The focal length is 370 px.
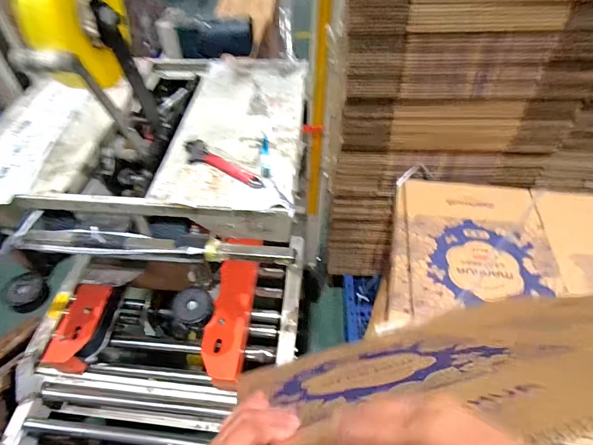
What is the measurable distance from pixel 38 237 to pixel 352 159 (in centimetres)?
79.0

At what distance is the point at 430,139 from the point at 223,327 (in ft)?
2.42

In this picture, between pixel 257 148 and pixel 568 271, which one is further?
pixel 568 271

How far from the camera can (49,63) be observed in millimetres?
499

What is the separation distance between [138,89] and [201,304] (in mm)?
417

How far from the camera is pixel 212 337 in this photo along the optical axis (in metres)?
0.86

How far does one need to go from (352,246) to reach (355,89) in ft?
2.02

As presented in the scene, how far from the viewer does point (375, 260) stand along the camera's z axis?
1423mm

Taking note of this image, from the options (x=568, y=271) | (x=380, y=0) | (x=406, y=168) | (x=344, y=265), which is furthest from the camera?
(x=344, y=265)

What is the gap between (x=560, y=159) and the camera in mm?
1060

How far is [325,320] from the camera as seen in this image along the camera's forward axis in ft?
5.08

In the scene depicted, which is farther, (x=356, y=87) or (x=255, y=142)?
(x=356, y=87)

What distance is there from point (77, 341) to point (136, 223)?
0.40 meters

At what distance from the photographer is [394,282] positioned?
89.4 cm

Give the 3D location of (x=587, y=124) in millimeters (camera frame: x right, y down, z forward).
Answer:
(724, -241, 988)

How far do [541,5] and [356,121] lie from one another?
42.6 cm

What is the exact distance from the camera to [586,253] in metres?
0.95

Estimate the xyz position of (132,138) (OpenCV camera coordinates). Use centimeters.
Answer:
(-31.0, -15.7, 69.6)

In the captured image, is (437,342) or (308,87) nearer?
(437,342)

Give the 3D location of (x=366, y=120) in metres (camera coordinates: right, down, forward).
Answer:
(0.182, -0.267, 1.008)

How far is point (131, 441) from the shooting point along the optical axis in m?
1.07

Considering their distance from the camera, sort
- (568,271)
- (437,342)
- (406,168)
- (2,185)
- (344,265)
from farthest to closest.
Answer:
(344,265), (406,168), (568,271), (2,185), (437,342)

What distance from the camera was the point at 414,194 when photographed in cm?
105.7
